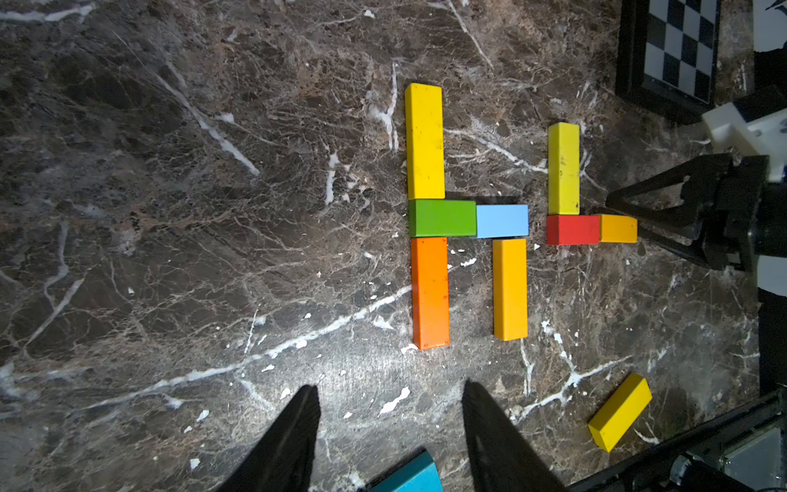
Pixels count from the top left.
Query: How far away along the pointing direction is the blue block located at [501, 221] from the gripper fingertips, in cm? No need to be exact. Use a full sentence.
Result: Depth-wise, along the approach, the blue block located at [501, 221] lies in front of the fingers by 18 cm.
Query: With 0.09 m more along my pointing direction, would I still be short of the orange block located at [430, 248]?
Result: yes
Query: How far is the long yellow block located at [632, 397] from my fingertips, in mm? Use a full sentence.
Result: The long yellow block located at [632, 397] lies roughly 386 mm from the fingertips.
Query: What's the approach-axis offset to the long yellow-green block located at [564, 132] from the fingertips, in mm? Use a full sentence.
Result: Depth-wise, along the approach, the long yellow-green block located at [564, 132] lies in front of the fingers by 240 mm.
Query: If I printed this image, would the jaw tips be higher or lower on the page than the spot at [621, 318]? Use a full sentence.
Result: In the image, the jaw tips appear lower than the spot at [621, 318].
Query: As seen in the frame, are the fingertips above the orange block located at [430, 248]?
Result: No.
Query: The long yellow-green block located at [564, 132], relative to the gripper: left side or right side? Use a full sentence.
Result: Horizontally, the long yellow-green block located at [564, 132] is offset from the gripper to the right.
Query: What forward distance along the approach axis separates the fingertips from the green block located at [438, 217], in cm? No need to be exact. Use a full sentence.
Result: The gripper's remaining advance to be level with the green block located at [438, 217] is 16 cm.
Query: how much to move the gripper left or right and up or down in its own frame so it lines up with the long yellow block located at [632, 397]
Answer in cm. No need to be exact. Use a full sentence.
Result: In the gripper frame, pointing the fingers straight at the long yellow block located at [632, 397] calls for a shift of 29 cm right and 21 cm down.
